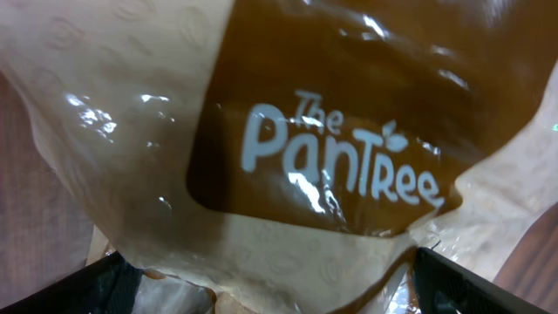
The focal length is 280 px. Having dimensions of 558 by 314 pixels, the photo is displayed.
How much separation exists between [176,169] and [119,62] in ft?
0.10

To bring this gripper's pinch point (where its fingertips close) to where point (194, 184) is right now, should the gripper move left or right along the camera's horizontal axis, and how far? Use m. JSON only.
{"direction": "left", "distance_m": 0.022}

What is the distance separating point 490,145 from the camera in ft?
0.28

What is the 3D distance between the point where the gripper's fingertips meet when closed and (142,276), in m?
0.05

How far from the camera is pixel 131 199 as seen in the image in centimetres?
7.5

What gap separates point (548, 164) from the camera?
0.279 feet

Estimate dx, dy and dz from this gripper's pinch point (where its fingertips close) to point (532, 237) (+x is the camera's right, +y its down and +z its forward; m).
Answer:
(0.088, -0.007, 0.001)

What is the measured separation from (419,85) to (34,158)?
11.5cm

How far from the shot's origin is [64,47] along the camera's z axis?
66 millimetres

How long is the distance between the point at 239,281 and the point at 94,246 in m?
0.05

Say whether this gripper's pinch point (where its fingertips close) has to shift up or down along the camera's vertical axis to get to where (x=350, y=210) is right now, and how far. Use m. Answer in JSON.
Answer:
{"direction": "up", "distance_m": 0.019}

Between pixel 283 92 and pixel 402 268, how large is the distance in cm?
6.8

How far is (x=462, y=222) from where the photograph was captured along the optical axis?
9.0 cm

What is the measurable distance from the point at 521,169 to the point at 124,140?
11.5 centimetres

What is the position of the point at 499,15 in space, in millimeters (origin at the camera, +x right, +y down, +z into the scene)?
(58, -37, 73)

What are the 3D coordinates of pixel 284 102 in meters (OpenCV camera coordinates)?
(0.002, -0.014, 0.076)

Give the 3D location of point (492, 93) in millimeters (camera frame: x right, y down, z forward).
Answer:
(62, -18, 80)

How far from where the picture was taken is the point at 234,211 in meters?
0.08

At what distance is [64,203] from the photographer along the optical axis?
0.297ft

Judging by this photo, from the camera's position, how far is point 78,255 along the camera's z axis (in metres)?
0.10

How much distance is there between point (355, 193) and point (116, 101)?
0.224ft

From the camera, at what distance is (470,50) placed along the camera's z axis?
0.08m
